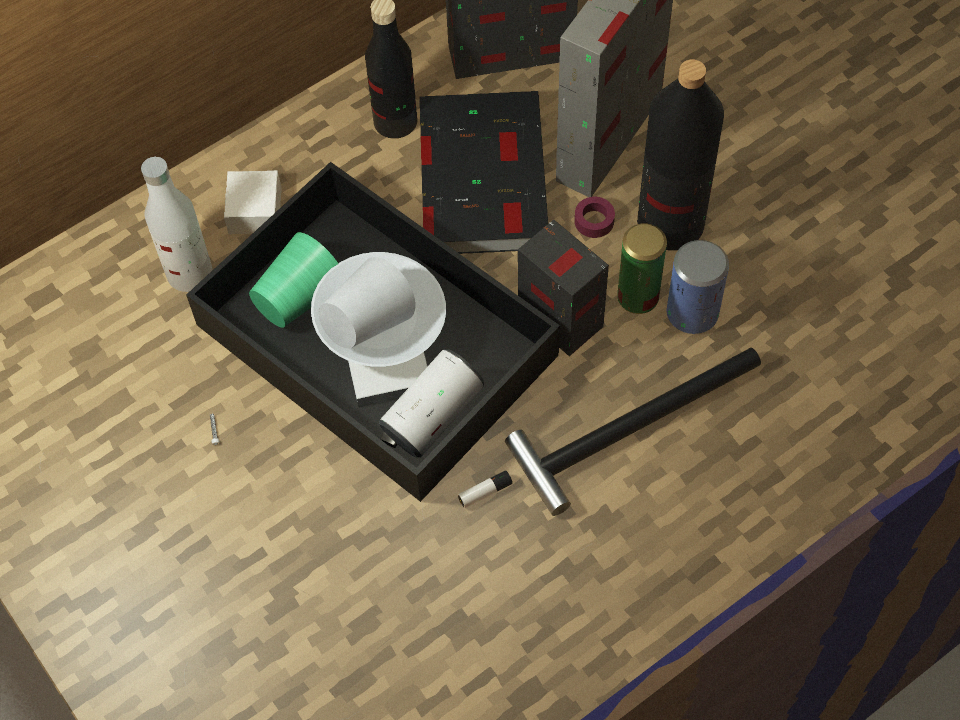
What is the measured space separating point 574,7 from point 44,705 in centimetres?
144.2

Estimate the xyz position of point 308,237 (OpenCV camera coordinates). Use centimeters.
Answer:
(-21.3, -15.2, 201.8)

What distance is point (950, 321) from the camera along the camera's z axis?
2042mm

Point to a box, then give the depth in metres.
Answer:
(607, 84), 1.969 metres

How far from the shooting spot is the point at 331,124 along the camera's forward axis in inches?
87.10

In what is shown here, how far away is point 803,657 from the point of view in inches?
70.61

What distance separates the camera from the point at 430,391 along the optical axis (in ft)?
6.277

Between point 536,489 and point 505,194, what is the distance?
0.415m

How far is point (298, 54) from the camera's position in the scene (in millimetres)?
2485

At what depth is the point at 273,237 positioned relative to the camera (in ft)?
6.802

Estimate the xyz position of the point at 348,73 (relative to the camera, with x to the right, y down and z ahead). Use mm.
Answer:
(-182, -397, 2254)

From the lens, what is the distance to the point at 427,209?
2.105m

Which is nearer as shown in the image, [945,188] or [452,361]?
[452,361]

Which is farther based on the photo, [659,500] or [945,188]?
[945,188]

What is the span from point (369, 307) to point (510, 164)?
34.2 cm

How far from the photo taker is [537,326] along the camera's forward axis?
6.542 ft

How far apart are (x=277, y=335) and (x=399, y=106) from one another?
0.349 metres

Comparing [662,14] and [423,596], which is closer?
[423,596]
